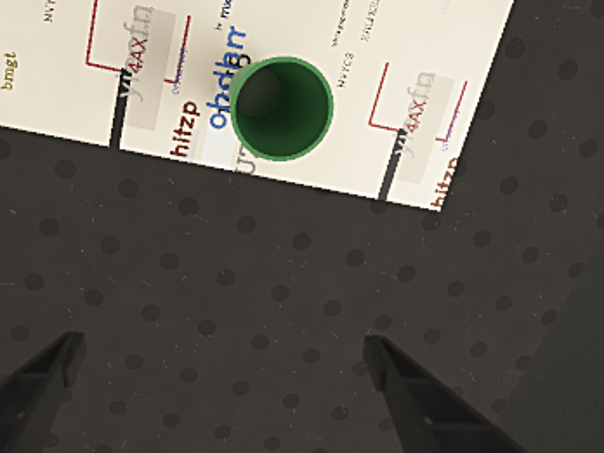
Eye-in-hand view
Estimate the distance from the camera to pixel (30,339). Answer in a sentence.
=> That's 47.6 centimeters.
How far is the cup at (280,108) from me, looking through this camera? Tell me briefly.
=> Around 43.9 centimeters.
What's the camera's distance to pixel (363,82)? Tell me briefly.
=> About 46.4 centimeters.
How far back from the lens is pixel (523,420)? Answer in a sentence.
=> The depth is 164.5 centimeters.
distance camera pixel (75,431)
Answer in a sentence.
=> It's roughly 51.9 centimeters from the lens.
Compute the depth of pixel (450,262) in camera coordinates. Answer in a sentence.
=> It's about 54.7 centimeters away.
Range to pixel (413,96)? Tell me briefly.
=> Roughly 47.8 centimeters.
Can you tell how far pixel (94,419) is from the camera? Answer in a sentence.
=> Its depth is about 52.0 centimeters.
